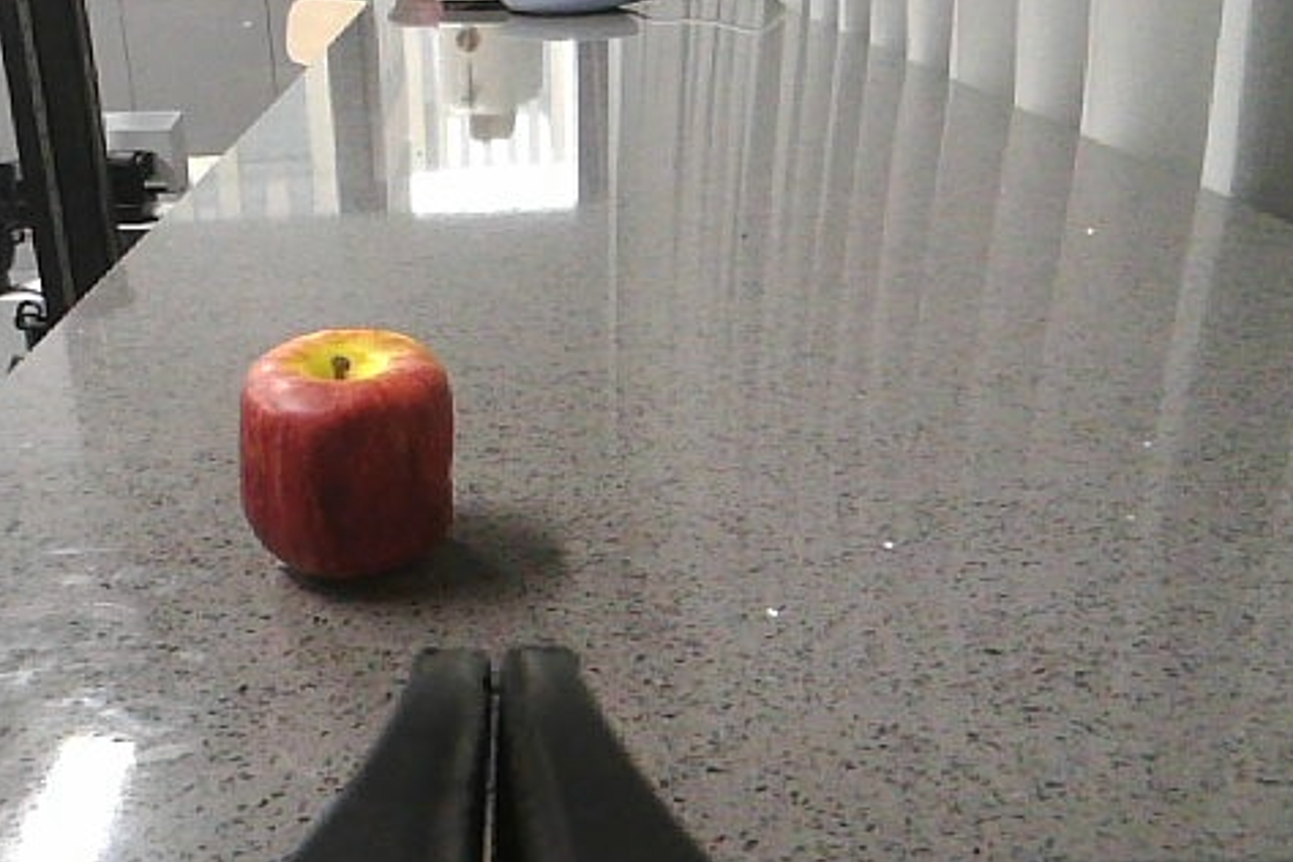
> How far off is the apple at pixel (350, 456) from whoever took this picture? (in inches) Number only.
15.0
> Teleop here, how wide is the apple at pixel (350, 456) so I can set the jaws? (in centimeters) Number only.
6.2
